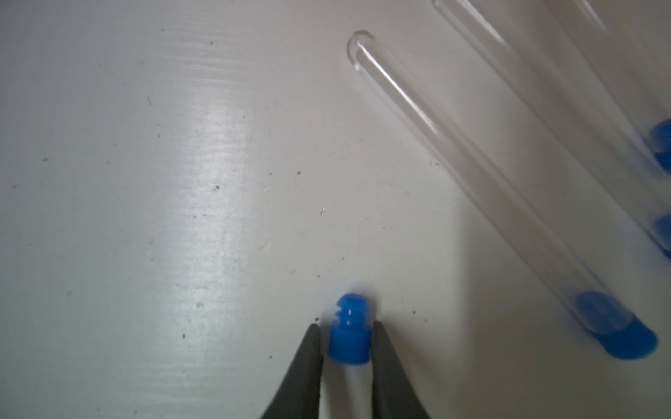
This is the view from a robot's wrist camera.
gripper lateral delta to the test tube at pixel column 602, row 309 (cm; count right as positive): +11.3
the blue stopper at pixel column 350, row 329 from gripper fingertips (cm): 0.9
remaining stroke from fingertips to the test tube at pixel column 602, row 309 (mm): 11
